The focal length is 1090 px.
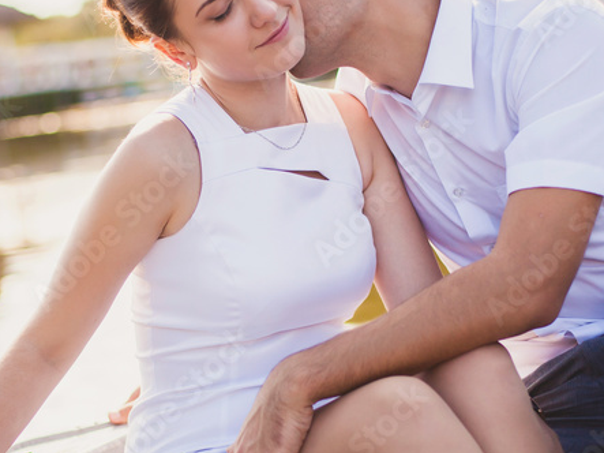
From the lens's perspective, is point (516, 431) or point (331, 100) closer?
point (516, 431)

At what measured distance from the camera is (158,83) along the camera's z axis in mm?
28931

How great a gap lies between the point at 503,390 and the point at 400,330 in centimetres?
16

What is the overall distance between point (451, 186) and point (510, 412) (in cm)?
50

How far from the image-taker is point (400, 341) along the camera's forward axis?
1.53m

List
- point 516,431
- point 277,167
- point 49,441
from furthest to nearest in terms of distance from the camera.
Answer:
point 49,441 → point 277,167 → point 516,431

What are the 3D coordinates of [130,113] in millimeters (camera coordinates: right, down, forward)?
(-3255, -2130, 20555)

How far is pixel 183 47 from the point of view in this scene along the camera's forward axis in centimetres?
182

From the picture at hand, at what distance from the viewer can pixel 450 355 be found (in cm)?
157

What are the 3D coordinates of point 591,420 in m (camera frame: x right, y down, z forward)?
(0.45, 0.30, 1.72)

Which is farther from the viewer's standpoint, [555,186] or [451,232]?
[451,232]

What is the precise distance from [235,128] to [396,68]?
0.38 m

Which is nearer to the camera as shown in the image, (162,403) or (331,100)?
(162,403)

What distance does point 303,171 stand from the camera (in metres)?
1.77

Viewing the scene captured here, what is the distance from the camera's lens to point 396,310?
1.56m

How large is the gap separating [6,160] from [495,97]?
1310 centimetres

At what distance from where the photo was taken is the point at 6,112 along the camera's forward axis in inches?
919

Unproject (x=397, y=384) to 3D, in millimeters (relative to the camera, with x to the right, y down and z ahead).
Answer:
(123, 203, 1420)

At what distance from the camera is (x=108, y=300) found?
5.44 feet

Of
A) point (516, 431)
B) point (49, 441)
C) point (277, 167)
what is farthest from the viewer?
point (49, 441)

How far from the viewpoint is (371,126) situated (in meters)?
1.98

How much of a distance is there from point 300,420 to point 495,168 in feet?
1.97

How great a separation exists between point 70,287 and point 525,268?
668 mm
